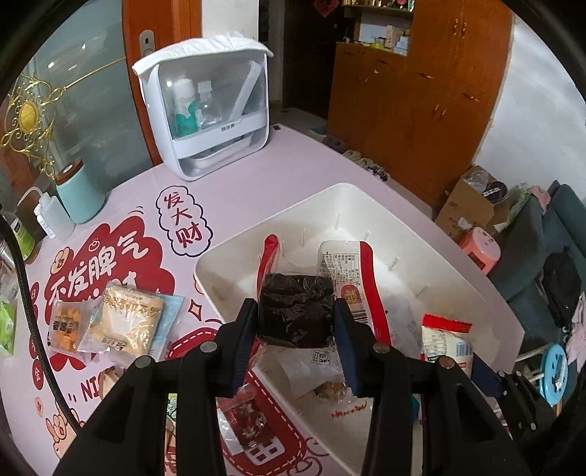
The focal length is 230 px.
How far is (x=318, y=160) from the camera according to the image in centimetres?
52.4

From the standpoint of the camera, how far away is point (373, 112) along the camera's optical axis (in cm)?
155.9

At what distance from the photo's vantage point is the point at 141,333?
0.758 feet

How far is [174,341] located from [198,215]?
23.4 cm

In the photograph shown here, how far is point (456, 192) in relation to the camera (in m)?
1.158

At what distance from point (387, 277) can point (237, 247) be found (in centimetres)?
22.5

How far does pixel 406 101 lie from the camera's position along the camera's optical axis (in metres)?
1.268

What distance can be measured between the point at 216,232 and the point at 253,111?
0.964 feet

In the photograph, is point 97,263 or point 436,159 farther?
point 436,159

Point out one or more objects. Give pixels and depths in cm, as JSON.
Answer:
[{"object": "dark snack pack", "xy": [297, 309], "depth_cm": 11.1}, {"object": "table", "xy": [293, 164], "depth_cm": 50.7}]

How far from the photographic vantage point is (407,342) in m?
0.209

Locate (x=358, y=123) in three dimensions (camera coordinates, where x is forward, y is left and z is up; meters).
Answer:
(1.751, -0.603, 1.128)

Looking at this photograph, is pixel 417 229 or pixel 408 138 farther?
pixel 408 138

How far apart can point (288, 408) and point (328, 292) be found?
11.2cm

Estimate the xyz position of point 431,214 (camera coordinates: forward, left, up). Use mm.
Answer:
(1547, -1124, 273)

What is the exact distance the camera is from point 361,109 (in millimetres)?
1630

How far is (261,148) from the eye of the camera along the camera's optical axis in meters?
0.551

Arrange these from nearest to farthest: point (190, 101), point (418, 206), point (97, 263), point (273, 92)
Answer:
point (97, 263), point (190, 101), point (418, 206), point (273, 92)
